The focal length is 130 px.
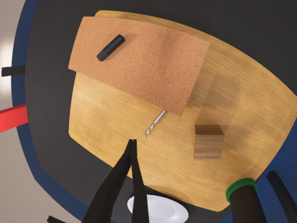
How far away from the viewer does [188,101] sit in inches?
9.13

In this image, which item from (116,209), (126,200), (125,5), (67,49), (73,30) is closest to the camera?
(125,5)

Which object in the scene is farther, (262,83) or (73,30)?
(73,30)

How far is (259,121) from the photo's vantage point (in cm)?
19.3

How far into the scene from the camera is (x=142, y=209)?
6.5cm

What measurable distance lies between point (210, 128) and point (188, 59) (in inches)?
5.12

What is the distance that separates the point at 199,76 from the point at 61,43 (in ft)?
1.33

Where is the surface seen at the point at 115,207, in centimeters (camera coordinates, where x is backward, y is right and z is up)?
(-40.5, -13.4, -39.2)

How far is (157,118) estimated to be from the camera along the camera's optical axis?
0.25 metres

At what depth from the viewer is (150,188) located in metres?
0.32

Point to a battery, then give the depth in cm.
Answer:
(110, 48), 16.5 cm

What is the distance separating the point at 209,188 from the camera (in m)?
0.26

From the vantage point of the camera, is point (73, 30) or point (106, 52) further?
point (73, 30)

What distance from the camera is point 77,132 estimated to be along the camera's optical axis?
0.35m

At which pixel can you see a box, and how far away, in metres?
[141,59], 0.170 metres

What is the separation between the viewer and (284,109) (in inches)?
6.45

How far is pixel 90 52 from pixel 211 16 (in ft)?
0.78

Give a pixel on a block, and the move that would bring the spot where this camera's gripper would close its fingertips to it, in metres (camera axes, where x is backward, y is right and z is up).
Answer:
[208, 143], offset (-0.035, 0.117, -0.008)

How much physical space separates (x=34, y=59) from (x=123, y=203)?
698 mm

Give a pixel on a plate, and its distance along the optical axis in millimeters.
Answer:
(163, 210), 323 millimeters

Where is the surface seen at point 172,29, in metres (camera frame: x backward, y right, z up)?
(-0.147, 0.032, 0.112)
